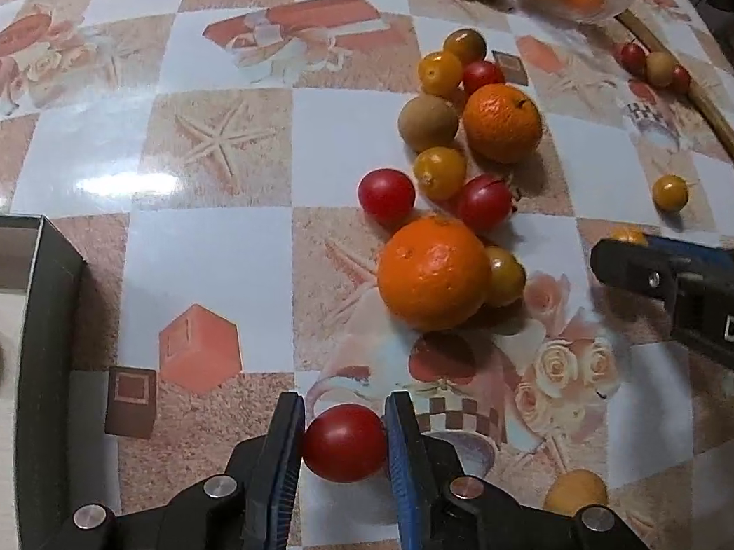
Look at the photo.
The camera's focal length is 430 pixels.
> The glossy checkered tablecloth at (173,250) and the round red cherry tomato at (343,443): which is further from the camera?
glossy checkered tablecloth
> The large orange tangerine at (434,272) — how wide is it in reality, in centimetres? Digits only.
3.8
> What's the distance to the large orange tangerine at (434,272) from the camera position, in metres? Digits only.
0.130
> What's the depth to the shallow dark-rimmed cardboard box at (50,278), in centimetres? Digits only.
12.3
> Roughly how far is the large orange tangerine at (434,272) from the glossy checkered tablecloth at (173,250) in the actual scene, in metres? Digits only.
0.096
